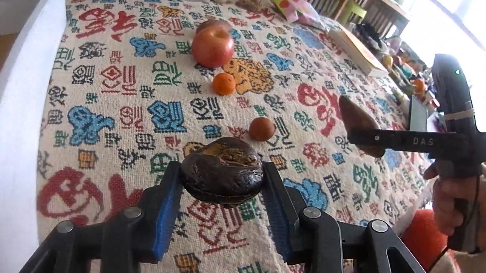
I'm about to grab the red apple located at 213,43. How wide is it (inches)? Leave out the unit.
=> 2.6
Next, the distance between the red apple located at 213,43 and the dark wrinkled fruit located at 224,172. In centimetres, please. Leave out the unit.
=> 26.7
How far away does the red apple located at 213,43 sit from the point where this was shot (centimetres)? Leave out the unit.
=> 33.7
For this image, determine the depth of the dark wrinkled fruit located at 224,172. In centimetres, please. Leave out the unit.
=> 10.3
